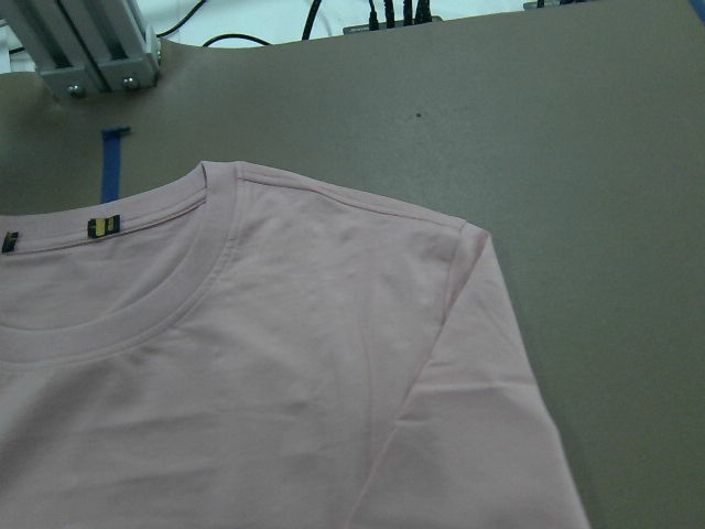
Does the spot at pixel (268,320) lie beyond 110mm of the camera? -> Yes.
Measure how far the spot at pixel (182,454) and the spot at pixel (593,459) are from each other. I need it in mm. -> 184mm.
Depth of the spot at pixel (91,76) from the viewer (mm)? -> 312mm.
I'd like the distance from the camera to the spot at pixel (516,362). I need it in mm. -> 246mm.
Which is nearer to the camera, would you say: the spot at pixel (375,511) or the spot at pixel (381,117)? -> The spot at pixel (375,511).
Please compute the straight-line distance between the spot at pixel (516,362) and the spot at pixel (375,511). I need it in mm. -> 95mm.
